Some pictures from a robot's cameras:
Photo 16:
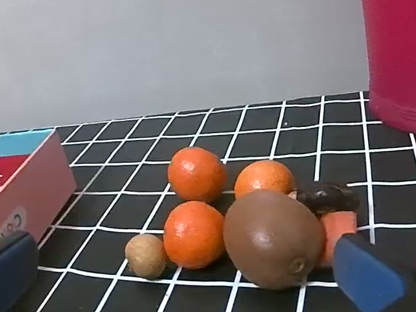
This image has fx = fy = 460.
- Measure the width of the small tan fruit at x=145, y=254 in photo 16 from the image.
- 0.024m
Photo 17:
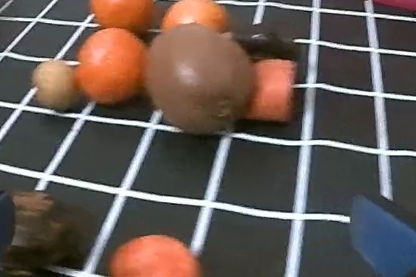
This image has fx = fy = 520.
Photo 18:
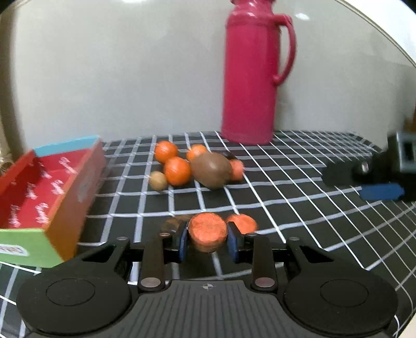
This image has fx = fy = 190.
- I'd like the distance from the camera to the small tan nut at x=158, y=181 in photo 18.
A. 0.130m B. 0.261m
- B
